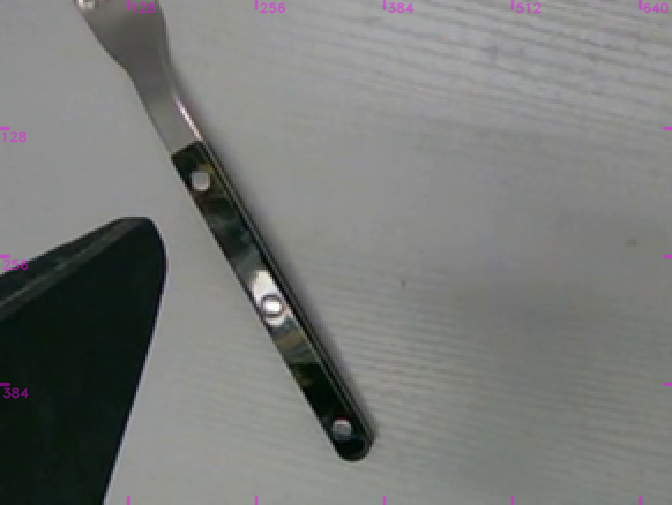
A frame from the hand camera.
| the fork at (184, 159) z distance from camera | 316 millimeters |
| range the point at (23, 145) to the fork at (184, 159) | 61 millimeters |
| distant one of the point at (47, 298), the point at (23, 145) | the point at (23, 145) |
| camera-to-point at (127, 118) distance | 328 millimeters |
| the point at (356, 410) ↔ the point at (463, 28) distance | 129 millimeters |
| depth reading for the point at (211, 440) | 337 millimeters |
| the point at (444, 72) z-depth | 302 millimeters |
